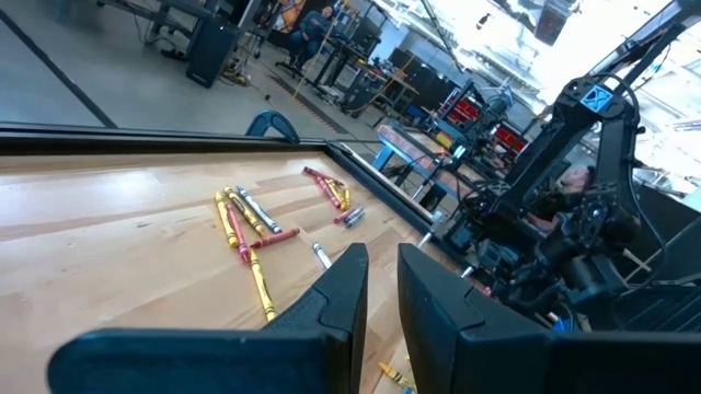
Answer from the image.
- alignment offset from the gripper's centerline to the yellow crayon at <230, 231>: 5.7 inches left, 4.3 inches down
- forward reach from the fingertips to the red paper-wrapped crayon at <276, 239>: 11.3 inches
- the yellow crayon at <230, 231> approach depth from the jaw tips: 10.0 inches
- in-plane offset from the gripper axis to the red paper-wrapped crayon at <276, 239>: 4.0 inches left, 5.3 inches down
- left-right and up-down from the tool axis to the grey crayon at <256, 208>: 5.2 inches left, 4.2 inches down
